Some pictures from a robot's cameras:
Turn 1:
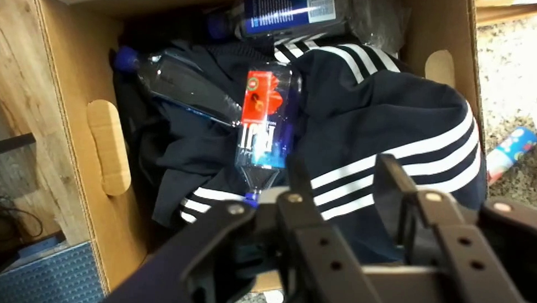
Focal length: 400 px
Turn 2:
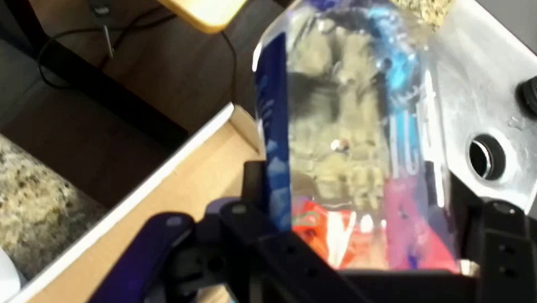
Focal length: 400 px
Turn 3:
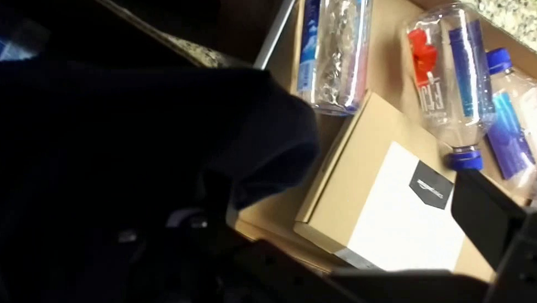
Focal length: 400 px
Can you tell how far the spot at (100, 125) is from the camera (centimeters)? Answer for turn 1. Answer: 42.7 cm.
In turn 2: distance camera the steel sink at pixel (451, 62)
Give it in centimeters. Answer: 79.8 cm.
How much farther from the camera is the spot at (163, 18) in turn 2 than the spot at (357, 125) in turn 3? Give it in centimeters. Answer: 94.9 cm.
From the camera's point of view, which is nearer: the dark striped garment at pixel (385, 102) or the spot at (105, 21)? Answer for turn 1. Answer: The dark striped garment at pixel (385, 102).
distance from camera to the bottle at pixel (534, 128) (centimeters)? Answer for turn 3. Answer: 48.6 cm.
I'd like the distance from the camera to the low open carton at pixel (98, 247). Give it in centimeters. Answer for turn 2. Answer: 37.0 cm.
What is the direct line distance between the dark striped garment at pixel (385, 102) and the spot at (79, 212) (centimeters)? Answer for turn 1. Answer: 150.8 cm.
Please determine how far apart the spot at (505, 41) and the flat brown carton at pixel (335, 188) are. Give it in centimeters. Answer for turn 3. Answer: 26.8 cm.
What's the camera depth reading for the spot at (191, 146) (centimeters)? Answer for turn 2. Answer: 39.8 cm.
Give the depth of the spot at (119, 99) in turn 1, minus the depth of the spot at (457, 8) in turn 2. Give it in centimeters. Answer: -32.9 cm.
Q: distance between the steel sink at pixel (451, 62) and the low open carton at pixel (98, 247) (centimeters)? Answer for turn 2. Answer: 72.3 cm.
